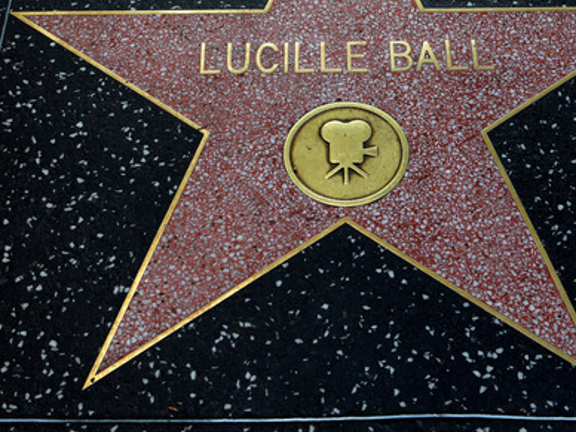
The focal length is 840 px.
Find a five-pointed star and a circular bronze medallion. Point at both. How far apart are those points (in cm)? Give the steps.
Five-pointed star: pixel (279, 92), depth ≈ 110.9 cm
Circular bronze medallion: pixel (346, 153), depth ≈ 107.2 cm
Difference across the image ≈ 11.8 cm
Depth difference = 110.9 − 107.2 = 3.7 cm
Total distance = √(difference across the image² + depth difference²) = √(11.8² + 3.7²) = 12.4 cm
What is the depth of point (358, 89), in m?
1.112
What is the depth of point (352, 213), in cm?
103.7
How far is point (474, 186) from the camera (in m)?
1.051
